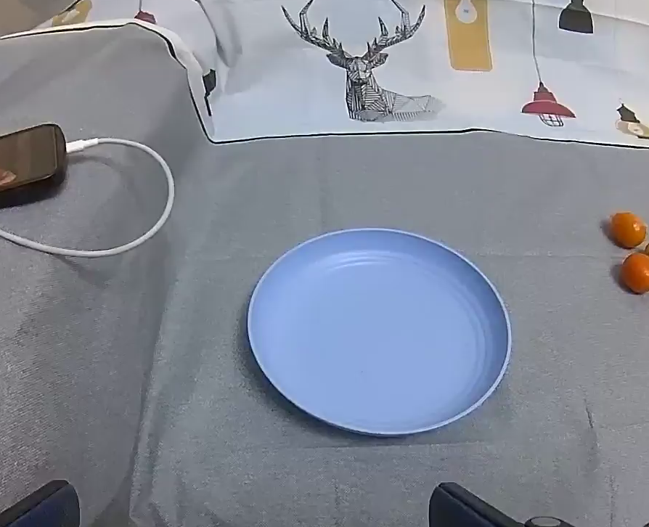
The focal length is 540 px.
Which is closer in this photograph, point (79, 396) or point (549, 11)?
point (79, 396)

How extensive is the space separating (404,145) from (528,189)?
0.496ft

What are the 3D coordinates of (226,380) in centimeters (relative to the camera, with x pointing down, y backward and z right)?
(8.6, -38.9, -7.2)

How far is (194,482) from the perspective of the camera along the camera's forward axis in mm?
331

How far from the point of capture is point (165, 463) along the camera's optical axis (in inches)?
13.35

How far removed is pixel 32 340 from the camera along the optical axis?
25.5cm

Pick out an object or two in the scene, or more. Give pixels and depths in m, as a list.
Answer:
- round pale-blue plastic plate (380, 336): 0.413 m

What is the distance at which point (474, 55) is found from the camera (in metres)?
0.690

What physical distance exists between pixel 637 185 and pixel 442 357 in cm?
38.9

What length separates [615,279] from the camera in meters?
0.468

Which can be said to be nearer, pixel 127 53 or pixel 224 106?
pixel 127 53

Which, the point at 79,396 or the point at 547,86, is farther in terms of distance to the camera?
the point at 547,86

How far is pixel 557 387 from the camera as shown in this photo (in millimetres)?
382

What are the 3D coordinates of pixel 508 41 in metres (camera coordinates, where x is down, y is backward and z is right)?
(-0.318, -0.686, 0.262)

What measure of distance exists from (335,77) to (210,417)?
1.611 ft

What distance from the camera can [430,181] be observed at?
0.570 metres

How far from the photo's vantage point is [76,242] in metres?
0.308

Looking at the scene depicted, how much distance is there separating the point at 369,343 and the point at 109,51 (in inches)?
14.04
